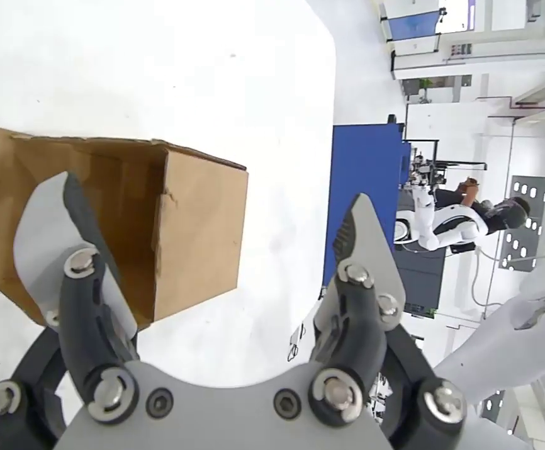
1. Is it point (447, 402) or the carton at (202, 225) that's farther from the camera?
The carton at (202, 225)
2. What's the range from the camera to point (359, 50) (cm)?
Roughly 395.0 cm
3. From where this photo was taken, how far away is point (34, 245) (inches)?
Roughly 3.1 in
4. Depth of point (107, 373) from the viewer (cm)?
Roughly 6.1 cm
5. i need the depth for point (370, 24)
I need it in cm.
Roughly 445.3 cm
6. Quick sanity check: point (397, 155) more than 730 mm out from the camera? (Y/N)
Y
